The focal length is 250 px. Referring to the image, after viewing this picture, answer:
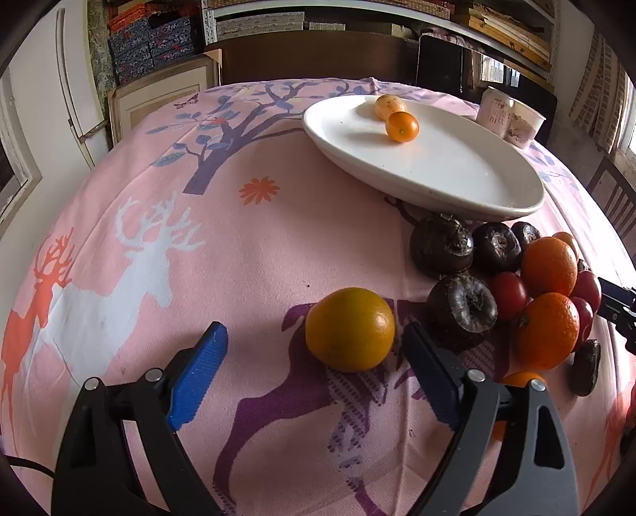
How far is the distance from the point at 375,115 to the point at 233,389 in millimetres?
327

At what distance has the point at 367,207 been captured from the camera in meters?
0.173

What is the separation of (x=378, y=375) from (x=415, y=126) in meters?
0.226

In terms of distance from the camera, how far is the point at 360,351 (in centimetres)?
8.9

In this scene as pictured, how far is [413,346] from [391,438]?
4.6cm

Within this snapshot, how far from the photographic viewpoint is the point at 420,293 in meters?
0.131

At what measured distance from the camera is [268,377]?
0.104 m

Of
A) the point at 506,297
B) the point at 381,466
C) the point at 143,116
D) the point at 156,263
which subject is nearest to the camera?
the point at 381,466

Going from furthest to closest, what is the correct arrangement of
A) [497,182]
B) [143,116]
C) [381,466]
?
[143,116] → [497,182] → [381,466]

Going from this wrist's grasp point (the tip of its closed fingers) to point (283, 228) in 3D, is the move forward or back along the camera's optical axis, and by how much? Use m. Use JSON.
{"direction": "forward", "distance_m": 0.029}

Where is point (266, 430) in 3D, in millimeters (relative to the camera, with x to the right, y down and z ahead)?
(-21, 76, 89)

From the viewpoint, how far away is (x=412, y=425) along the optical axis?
0.088 m

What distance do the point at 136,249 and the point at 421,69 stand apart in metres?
1.162

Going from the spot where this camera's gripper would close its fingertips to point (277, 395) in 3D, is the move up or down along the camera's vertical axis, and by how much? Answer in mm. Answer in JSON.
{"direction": "down", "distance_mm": 27}

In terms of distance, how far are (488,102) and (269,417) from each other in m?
0.504

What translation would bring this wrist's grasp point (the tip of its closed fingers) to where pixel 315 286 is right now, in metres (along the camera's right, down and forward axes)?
(0.000, -0.021, 0.004)

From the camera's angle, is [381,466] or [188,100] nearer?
[381,466]

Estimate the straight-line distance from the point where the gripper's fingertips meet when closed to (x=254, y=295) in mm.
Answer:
37

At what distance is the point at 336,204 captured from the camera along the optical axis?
0.174 metres

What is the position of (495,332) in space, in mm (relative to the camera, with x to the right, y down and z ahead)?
(110, 43, 114)

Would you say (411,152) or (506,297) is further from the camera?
(411,152)

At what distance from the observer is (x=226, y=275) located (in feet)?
0.454

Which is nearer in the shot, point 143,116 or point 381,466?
point 381,466

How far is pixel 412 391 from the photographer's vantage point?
3.89 inches

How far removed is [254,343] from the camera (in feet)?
0.375

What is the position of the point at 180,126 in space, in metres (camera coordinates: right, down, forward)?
(-0.204, -0.205, 0.290)

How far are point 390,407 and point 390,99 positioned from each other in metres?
0.316
